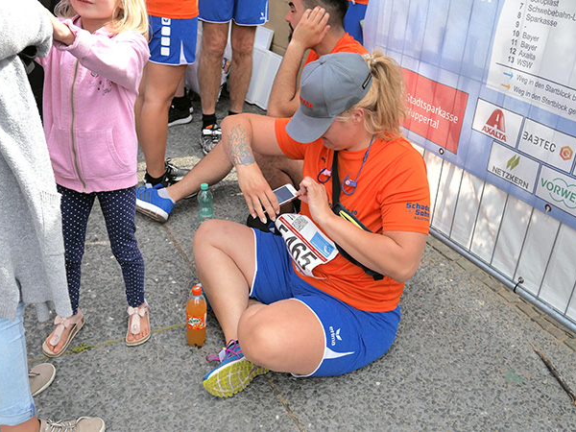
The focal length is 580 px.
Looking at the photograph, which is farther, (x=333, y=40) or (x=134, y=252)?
(x=333, y=40)

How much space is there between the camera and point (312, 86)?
7.16 feet

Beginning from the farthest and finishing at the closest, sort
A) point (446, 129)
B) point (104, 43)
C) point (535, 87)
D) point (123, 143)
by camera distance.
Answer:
point (446, 129), point (535, 87), point (123, 143), point (104, 43)

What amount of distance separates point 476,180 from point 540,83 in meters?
0.67

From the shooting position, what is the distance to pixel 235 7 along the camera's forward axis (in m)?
4.35

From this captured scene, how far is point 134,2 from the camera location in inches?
87.7

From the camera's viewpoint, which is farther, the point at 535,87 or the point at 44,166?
the point at 535,87

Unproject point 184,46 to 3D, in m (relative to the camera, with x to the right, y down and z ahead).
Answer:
(-0.64, -1.05, 3.60)

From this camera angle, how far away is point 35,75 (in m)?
3.12

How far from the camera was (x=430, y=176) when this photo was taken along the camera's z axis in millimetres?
3607

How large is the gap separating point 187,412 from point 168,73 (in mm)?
2181

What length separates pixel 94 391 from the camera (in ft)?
7.91

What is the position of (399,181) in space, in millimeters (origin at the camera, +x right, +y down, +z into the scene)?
(431, -131, 2267)

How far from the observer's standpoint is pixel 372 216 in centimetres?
238

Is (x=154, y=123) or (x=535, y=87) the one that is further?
(x=154, y=123)

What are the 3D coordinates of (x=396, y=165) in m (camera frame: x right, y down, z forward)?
(0.42, -0.20, 2.30)

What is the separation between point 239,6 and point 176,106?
1.09m

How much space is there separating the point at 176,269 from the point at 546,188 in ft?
6.37

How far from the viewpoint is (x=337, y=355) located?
2422mm

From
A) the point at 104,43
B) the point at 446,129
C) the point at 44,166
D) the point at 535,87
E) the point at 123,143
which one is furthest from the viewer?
the point at 446,129

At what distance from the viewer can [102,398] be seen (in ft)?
7.80

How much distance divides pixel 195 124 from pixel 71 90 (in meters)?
2.84

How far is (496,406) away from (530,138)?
4.14 feet
